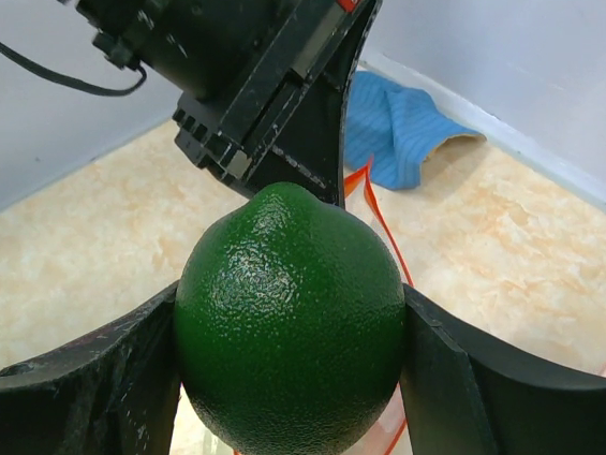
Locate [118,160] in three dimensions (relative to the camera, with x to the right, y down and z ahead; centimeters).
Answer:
(-26.6, -9.6, 60.7)

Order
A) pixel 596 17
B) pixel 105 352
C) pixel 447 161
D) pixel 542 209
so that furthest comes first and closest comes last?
pixel 447 161 → pixel 542 209 → pixel 596 17 → pixel 105 352

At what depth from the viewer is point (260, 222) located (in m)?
0.11

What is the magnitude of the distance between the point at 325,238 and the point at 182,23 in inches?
3.67

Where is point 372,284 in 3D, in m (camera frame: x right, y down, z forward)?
(0.018, 0.015, 0.111)

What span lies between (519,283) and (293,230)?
1.437ft

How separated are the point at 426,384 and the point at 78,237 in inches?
20.71

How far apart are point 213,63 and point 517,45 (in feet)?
1.69

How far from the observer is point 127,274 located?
0.49 metres

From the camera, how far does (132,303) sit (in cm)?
47.2

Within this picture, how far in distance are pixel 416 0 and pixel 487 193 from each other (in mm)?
303

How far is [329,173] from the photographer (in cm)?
21.0

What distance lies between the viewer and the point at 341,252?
0.357 feet

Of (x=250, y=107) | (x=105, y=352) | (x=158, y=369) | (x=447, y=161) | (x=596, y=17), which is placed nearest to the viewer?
(x=105, y=352)

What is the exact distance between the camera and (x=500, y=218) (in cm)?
51.8

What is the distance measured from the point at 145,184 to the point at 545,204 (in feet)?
1.73

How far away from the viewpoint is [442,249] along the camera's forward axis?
0.50 m

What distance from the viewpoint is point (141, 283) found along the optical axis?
487mm

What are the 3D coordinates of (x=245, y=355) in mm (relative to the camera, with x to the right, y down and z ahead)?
(-14, 31, 100)

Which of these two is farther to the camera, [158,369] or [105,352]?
[158,369]

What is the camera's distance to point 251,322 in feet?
0.33

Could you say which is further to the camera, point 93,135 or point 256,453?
point 93,135

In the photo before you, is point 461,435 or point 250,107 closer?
point 461,435
